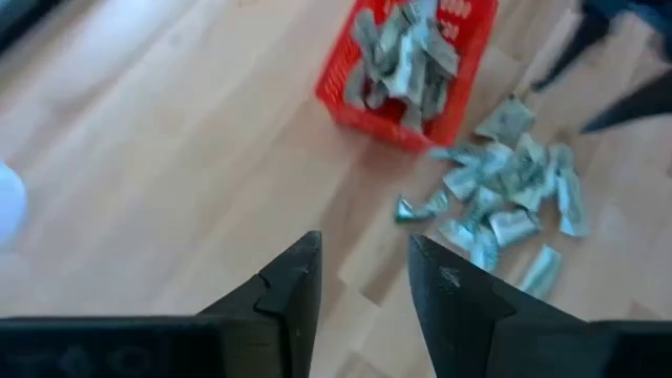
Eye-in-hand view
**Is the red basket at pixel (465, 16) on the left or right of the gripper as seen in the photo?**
right

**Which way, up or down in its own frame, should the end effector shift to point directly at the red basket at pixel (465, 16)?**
up

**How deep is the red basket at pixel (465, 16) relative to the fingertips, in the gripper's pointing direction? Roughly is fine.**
about 0.25 meters

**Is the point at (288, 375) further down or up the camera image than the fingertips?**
down

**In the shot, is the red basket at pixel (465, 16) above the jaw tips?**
yes

